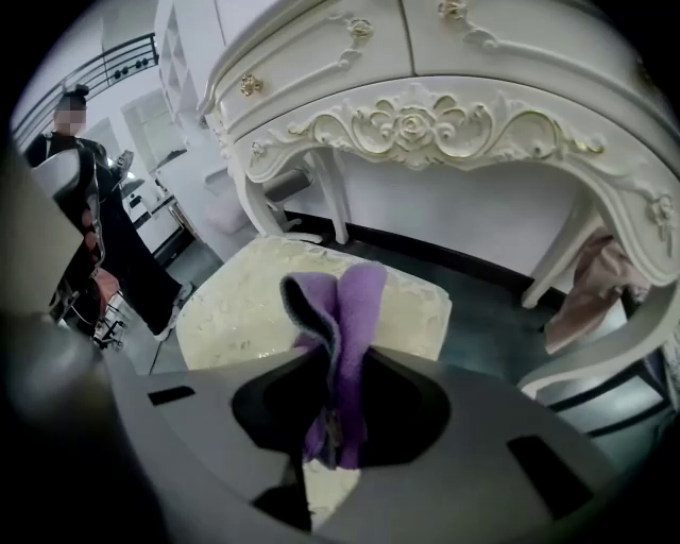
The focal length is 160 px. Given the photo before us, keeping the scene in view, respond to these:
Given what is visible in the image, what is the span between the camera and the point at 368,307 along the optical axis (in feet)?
0.304

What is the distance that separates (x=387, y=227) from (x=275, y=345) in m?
0.718

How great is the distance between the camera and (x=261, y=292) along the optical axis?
0.183m

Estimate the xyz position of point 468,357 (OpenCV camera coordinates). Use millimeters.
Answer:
(419, 300, 417)

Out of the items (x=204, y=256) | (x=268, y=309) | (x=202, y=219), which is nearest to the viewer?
(x=268, y=309)

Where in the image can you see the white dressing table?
[425, 118]

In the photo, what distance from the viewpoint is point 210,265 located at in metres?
1.091

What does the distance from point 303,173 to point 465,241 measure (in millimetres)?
761

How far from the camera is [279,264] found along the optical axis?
0.215 meters

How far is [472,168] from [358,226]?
29.02 inches

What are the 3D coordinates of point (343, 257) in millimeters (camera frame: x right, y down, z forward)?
(1, -14, 205)

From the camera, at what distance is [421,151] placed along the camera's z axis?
0.124 metres

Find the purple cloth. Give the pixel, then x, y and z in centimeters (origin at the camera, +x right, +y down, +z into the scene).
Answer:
(351, 303), at (0.5, 2.1, 9.3)

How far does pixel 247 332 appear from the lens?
150 mm

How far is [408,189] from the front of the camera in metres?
0.551

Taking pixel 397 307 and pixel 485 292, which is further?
pixel 485 292

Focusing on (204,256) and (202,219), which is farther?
(204,256)

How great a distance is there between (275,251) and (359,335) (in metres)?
0.203

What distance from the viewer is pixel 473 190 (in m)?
0.406
